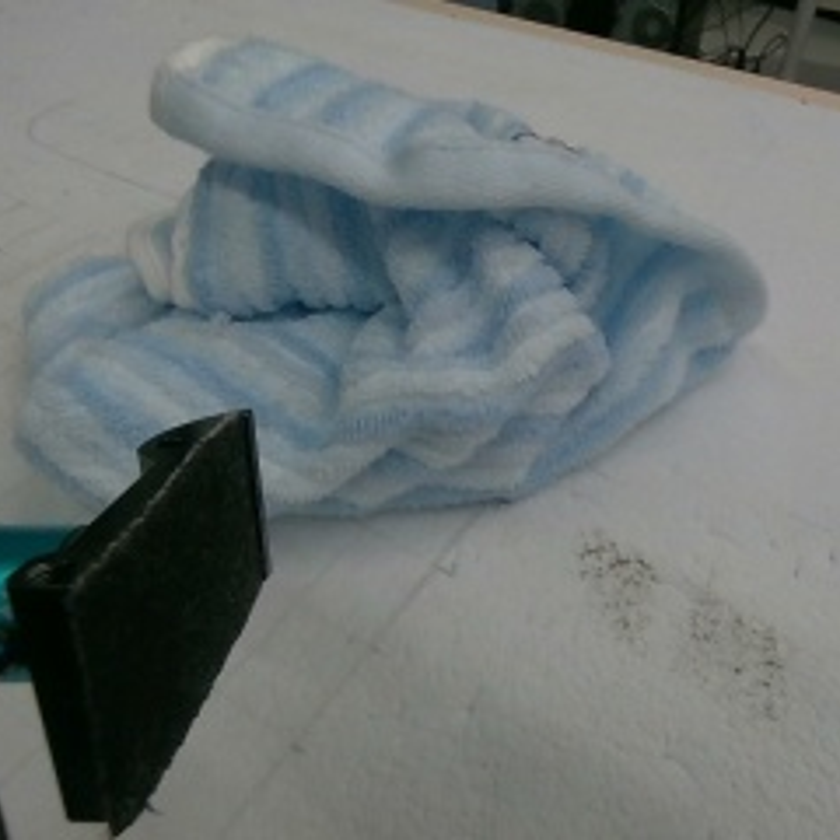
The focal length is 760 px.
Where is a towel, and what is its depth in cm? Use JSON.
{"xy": [418, 285], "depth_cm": 16.5}
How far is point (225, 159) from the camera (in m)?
0.175
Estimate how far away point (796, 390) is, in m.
0.214
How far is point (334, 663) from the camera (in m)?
0.153
